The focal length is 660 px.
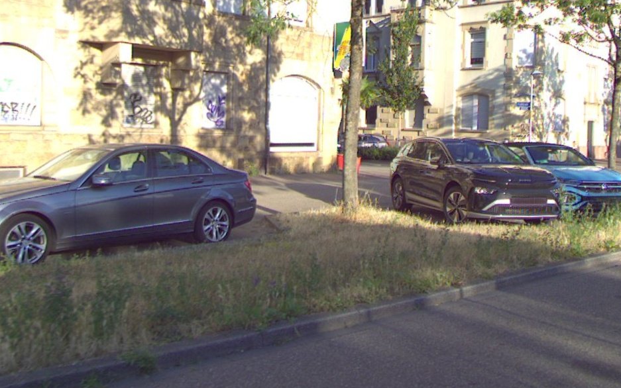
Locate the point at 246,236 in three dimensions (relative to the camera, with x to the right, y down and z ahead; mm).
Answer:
(-997, 614, 10165)

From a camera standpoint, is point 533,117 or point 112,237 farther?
point 533,117

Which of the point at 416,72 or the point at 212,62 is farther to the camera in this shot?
the point at 416,72

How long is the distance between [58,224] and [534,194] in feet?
25.6

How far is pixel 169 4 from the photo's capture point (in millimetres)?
17159

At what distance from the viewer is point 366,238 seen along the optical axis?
28.4ft

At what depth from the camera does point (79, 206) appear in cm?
773

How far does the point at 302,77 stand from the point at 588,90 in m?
25.0

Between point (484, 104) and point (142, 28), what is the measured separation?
26.1 metres

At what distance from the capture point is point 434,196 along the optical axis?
1284cm

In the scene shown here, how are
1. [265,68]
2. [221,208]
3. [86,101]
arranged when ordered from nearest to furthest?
[221,208] → [86,101] → [265,68]

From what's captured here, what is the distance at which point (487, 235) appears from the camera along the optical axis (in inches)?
356

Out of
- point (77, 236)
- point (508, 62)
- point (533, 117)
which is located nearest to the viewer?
point (77, 236)

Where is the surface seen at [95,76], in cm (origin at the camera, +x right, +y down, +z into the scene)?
(-569, -297, 1684)

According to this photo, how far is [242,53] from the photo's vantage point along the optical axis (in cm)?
2053

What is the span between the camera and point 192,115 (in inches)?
760

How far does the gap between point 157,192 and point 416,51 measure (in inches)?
1318

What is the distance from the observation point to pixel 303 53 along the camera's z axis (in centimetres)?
2256

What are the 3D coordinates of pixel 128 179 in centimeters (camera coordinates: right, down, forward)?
(-233, -17, 827)

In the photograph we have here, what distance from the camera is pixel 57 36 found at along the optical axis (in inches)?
628

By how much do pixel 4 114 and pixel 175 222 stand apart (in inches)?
350

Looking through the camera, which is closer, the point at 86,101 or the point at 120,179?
the point at 120,179

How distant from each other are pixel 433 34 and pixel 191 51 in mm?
24719
